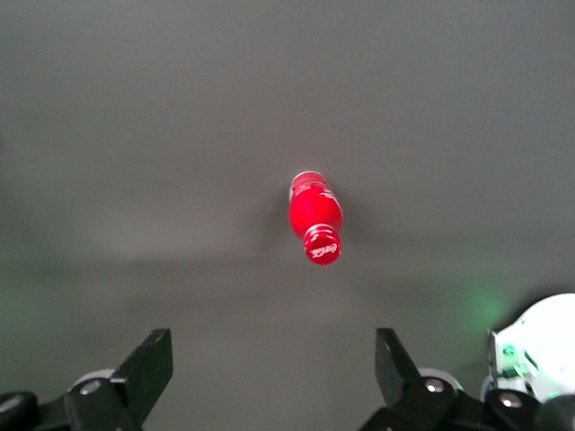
1. The spot at x=329, y=222 is less than 40 cm from camera, true?
Options: No | Yes
Yes
2. The spot at x=376, y=53 is less than 53 cm from camera, true?
Options: Yes | No
Yes
3. The spot at x=196, y=323 is less than 86 cm from camera, true?
Options: Yes | No
Yes
